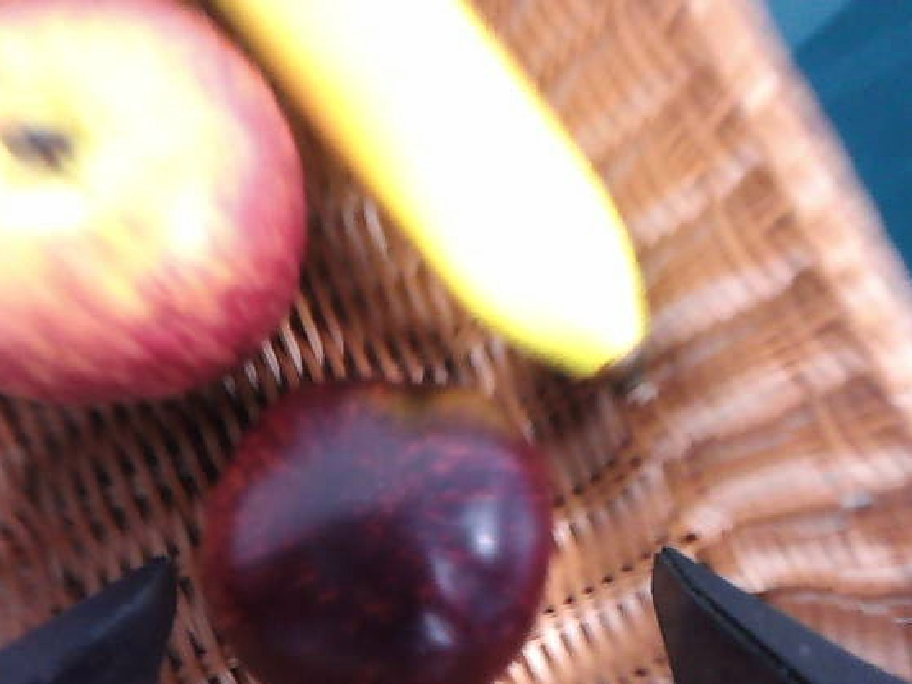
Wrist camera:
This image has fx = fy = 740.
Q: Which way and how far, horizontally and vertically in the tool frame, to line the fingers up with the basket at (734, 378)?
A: 6.2 cm to the right; 2.2 cm up
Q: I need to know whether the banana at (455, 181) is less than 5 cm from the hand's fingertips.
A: no
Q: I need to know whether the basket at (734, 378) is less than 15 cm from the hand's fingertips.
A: yes
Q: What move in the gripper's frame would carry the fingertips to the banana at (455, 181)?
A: 0.6 cm to the right; 6.0 cm up; 3.4 cm forward
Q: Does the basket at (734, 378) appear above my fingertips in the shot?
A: yes
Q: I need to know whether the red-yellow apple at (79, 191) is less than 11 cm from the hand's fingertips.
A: yes
